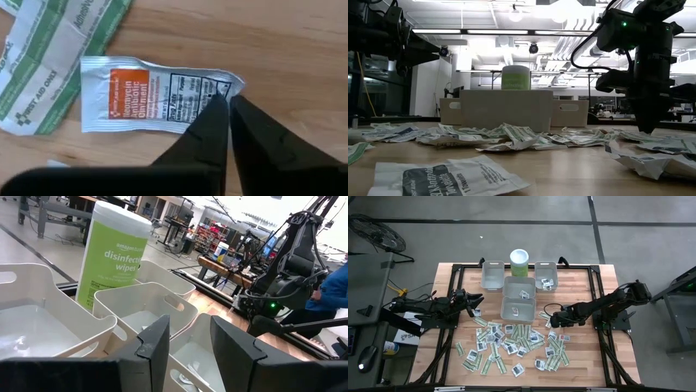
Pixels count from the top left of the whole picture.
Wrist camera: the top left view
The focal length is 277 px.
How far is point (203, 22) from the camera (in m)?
0.091
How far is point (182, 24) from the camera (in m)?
0.092
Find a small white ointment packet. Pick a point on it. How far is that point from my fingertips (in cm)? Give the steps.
Where the fingertips would meet: at (232, 105), depth ≈ 10.9 cm
Small white ointment packet: at (151, 98), depth ≈ 10.2 cm
Forward = object depth − fingertip depth = 10.2 − 10.9 = -0.7 cm
Right of the fingertips ≈ -3.1 cm
Down from the fingertips ≈ -0.4 cm
Distance = √(forward² + right² + down²) = √((-0.7)² + (-3.1)² + (-0.4)²) = 3.2 cm
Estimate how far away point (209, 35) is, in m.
0.092
